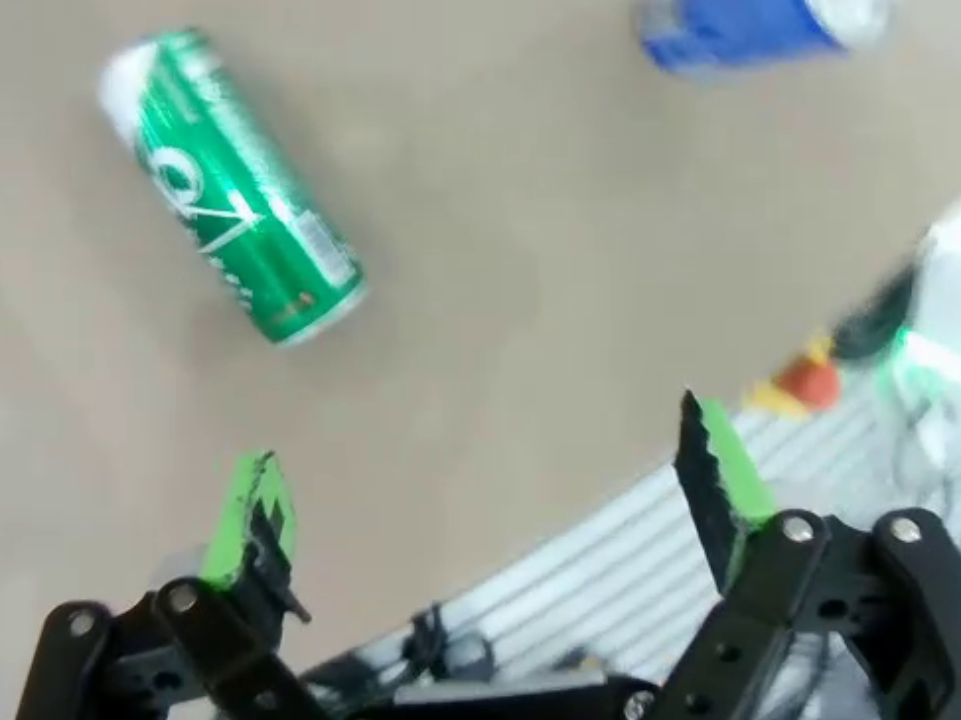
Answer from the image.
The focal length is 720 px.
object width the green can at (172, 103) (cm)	4.7
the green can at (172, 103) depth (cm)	25.3
